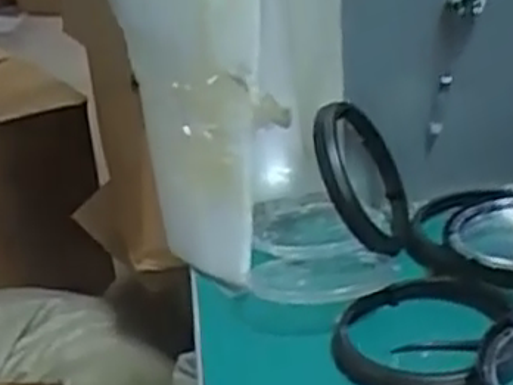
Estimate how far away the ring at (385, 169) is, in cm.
81.8
